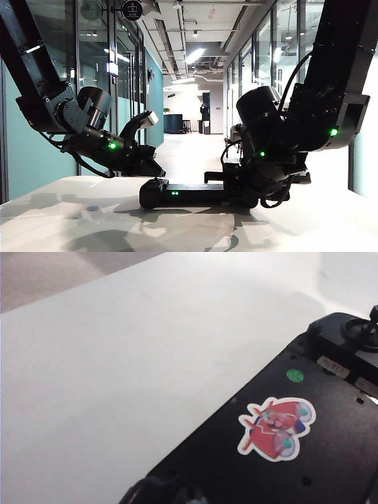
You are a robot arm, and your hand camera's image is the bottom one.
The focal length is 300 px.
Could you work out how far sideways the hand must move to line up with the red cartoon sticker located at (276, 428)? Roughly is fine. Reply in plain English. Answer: Measured sideways from the fingers, the position of the red cartoon sticker located at (276, 428) is 39 mm right.
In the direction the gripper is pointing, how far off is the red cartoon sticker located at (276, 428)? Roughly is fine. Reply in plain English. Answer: Moving straight along its axis, the tool tip reaches the level of the red cartoon sticker located at (276, 428) after 62 mm.
